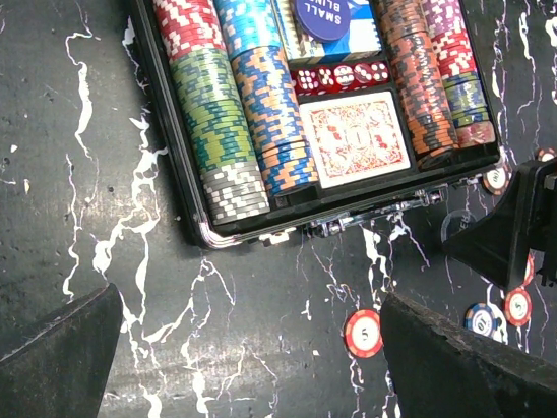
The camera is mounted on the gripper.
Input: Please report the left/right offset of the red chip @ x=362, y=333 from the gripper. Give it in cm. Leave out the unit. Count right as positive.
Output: 9.3
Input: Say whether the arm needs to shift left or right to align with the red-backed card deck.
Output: right
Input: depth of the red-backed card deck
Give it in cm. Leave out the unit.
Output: 34.2
